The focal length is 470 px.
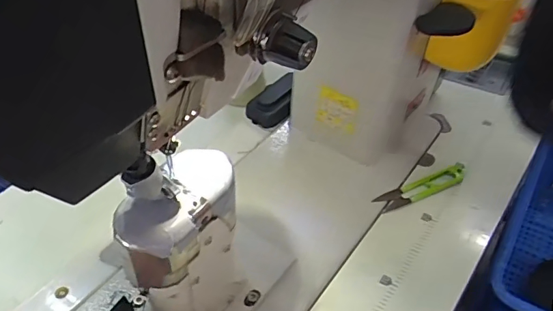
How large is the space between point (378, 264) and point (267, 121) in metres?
0.24

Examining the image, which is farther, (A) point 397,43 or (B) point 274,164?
(B) point 274,164

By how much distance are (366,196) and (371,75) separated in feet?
0.46

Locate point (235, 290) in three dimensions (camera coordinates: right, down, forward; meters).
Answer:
(-0.039, 0.129, 0.447)

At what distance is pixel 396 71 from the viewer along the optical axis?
1.854 feet

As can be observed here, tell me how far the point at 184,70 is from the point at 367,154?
0.40m

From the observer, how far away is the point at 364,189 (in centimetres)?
55.8

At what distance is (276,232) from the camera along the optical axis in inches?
20.38

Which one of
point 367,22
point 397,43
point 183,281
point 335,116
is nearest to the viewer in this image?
point 183,281

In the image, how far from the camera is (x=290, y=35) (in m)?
0.23

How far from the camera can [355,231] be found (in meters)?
0.52

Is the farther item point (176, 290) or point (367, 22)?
point (367, 22)

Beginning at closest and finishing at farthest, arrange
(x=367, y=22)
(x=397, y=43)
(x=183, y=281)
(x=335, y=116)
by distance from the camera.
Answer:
(x=183, y=281) < (x=367, y=22) < (x=397, y=43) < (x=335, y=116)

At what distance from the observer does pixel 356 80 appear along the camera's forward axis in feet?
1.77

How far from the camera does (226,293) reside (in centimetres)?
44.6

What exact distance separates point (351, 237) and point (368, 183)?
0.08 metres

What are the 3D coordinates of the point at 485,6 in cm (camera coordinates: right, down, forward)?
(20.0, -14.3, 44.8)

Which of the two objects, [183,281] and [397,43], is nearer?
[183,281]

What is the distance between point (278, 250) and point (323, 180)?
112 millimetres

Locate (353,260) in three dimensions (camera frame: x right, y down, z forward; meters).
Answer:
(0.080, 0.110, 0.488)

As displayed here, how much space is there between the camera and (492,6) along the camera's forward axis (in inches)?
17.60

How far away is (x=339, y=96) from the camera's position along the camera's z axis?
0.54 metres

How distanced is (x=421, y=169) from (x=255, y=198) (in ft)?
0.68
